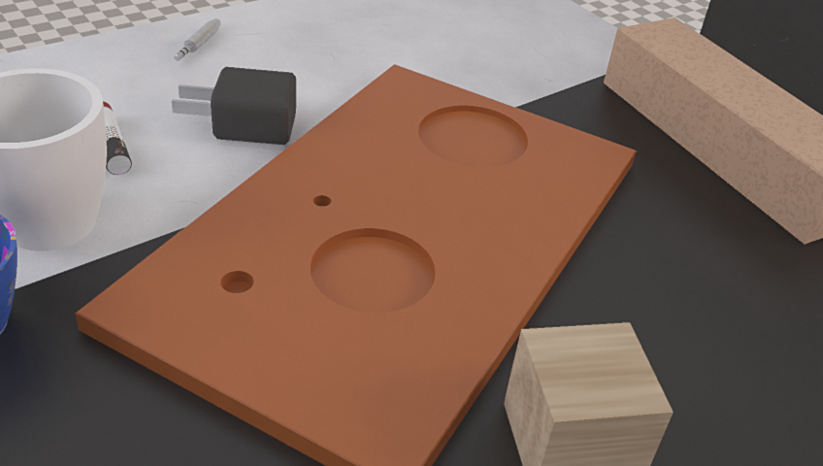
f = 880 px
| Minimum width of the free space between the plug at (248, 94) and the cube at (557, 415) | 0.163 m |
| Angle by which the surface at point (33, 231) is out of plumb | 16 deg |
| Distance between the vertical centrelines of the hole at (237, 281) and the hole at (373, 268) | 0.049 m |
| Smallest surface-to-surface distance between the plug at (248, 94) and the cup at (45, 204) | 0.055 m |
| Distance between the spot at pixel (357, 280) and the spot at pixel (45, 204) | 0.113 m |
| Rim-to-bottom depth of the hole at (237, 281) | 0.005 m |
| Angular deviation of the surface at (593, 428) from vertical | 0 deg |
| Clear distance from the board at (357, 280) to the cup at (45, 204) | 0.030 m |
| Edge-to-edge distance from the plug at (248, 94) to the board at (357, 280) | 0.007 m |
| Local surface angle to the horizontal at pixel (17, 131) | 81 deg |
